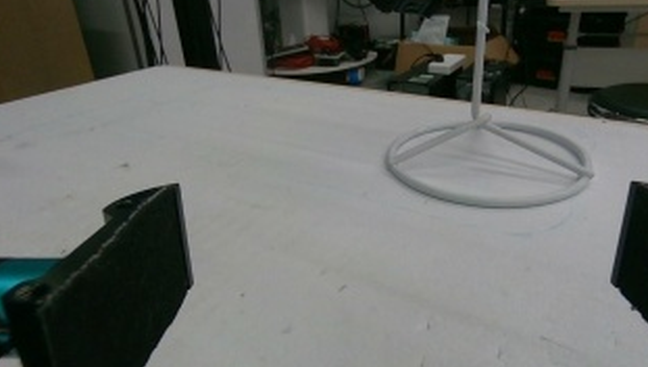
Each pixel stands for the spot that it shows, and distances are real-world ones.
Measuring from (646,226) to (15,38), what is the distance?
1.70m

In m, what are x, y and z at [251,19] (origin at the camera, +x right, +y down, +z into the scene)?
(-0.324, -0.736, 2.055)

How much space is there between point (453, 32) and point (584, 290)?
2673 millimetres

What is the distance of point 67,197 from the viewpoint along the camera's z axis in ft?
1.01

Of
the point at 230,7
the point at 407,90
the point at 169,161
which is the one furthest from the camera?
the point at 230,7

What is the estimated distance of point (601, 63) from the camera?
5.237ft

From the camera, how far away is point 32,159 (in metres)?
0.37

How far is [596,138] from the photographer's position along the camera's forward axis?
0.33 m

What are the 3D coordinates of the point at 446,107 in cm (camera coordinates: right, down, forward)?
(11.6, -7.2, 42.1)

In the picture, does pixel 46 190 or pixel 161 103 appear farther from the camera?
pixel 161 103

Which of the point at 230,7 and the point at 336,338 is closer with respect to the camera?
the point at 336,338

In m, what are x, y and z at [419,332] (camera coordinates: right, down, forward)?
(0.038, 0.058, 0.175)

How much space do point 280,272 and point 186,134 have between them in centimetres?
22.7

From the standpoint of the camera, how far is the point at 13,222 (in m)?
0.28

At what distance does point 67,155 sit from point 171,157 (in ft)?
0.30

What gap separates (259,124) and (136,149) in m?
0.10

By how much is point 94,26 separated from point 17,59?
18.18 inches

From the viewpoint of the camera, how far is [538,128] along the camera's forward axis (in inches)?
13.49

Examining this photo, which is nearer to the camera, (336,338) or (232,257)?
(336,338)

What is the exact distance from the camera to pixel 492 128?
353mm

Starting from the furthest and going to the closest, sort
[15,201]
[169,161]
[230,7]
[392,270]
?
[230,7] > [169,161] > [15,201] > [392,270]

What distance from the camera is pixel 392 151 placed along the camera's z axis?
326 mm

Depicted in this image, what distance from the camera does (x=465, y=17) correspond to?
2772 millimetres
